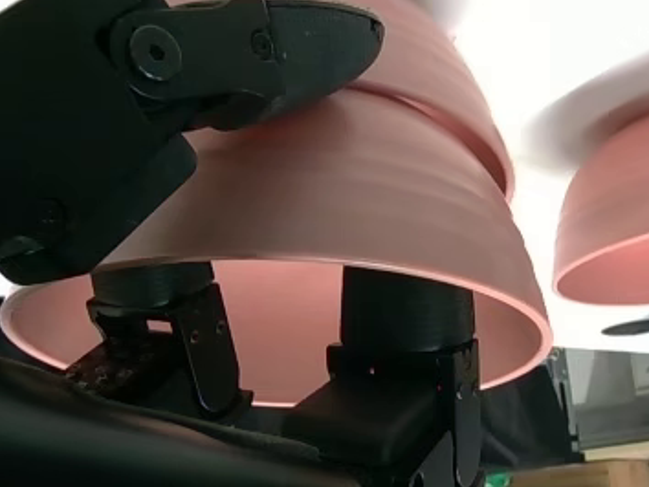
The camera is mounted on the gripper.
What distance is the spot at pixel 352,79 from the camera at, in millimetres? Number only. 124
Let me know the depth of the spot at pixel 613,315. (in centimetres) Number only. 53.9
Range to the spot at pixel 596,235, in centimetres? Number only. 23.5
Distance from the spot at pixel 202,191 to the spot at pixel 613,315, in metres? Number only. 0.488
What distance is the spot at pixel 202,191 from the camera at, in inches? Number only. 4.7
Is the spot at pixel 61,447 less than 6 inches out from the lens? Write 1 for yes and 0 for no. 1
